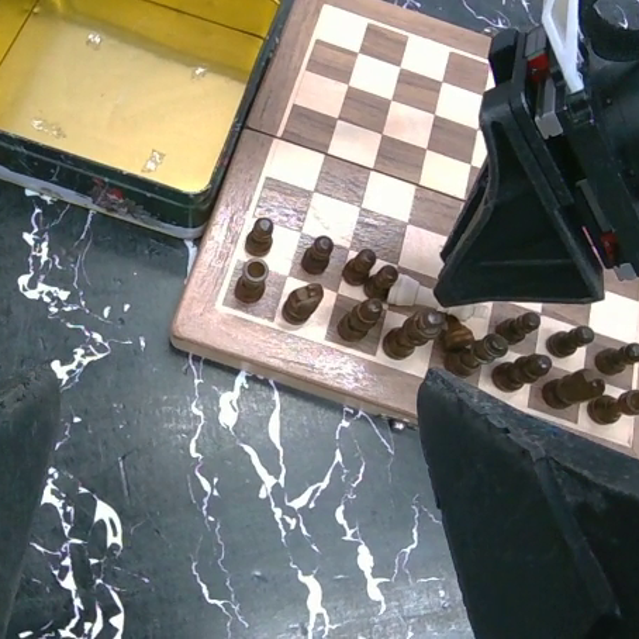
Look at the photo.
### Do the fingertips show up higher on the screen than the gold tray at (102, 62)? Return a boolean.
false

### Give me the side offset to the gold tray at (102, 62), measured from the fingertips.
3.8 in left

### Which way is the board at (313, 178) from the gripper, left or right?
right

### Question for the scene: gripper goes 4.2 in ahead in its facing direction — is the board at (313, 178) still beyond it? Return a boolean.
true

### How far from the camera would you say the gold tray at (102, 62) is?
16.4 in

